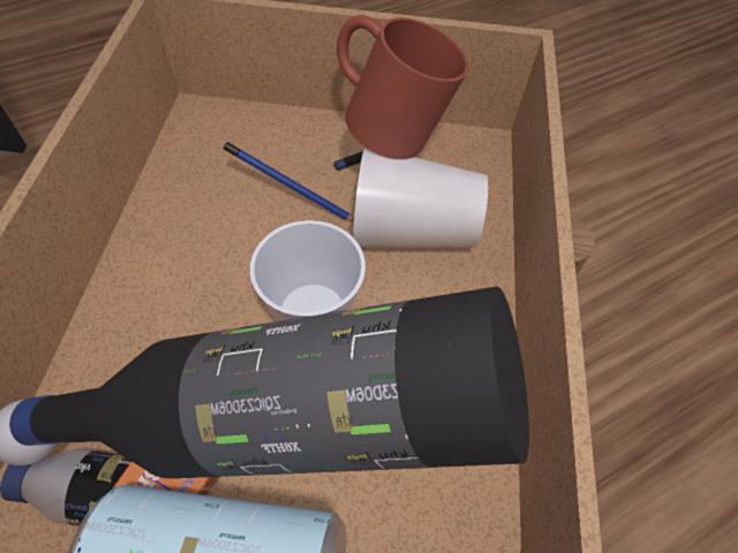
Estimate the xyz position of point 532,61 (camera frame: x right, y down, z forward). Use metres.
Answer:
(0.161, -0.212, 0.548)

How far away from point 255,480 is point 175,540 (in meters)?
0.16

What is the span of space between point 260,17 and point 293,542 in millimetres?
481

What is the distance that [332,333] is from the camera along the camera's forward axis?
24.7 cm

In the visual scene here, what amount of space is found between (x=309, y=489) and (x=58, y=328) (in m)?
0.24

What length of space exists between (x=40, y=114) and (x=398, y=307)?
1.830ft

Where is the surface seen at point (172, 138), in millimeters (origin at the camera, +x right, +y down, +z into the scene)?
(-211, -148, 596)

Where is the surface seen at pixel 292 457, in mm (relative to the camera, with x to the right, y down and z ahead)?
(-34, 81, 249)

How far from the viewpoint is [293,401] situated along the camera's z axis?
0.786ft

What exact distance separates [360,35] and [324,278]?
0.813 feet

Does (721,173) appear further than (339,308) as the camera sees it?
Yes

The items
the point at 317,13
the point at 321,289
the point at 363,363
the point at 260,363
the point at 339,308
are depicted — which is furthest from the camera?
the point at 317,13

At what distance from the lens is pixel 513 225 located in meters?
0.55

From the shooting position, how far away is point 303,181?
570mm

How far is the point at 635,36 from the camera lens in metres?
0.73

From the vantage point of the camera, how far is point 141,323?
0.48 metres

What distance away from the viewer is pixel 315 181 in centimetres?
57.1

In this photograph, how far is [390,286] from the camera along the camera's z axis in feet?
1.66

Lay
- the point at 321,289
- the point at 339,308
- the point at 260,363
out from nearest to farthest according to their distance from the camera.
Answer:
the point at 260,363
the point at 339,308
the point at 321,289

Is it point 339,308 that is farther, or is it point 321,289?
point 321,289

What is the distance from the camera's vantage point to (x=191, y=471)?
27.7cm

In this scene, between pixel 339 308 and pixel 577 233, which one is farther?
pixel 577 233

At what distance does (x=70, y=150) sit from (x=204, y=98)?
0.22m
